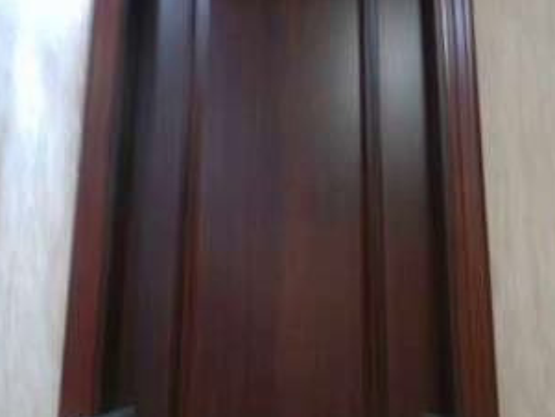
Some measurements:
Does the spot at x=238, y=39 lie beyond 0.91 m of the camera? Yep.
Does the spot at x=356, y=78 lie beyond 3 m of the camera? Nope.
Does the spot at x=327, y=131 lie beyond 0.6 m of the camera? Yep.
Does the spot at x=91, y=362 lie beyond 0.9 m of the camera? Yep.
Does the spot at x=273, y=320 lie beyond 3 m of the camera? Nope.
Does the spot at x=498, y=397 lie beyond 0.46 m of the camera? Yep.
